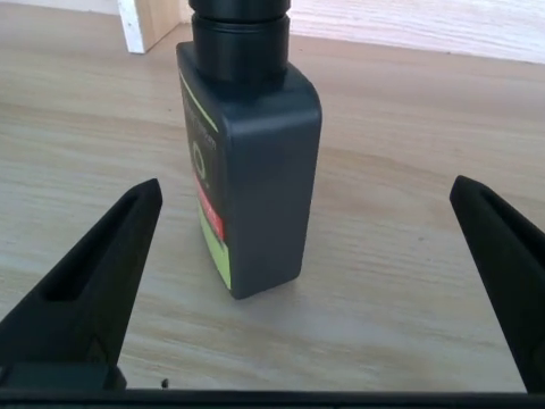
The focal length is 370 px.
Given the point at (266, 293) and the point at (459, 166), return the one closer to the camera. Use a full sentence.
Of the point at (266, 293) and the point at (459, 166), nearest the camera position is the point at (266, 293).

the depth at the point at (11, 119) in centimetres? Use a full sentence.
The estimated depth of the point at (11, 119) from the camera is 25.0 cm.

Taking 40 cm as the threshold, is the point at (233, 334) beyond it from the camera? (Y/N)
N

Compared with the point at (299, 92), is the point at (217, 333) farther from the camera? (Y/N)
Y

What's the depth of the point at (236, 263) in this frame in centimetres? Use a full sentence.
The point at (236, 263) has a depth from the camera of 14.4 cm.

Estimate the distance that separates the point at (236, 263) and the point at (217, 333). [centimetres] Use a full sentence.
The real-world distance between the point at (236, 263) and the point at (217, 333) is approximately 2.9 cm.

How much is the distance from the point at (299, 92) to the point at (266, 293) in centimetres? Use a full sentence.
The estimated distance from the point at (266, 293) to the point at (299, 92) is 8.7 cm.

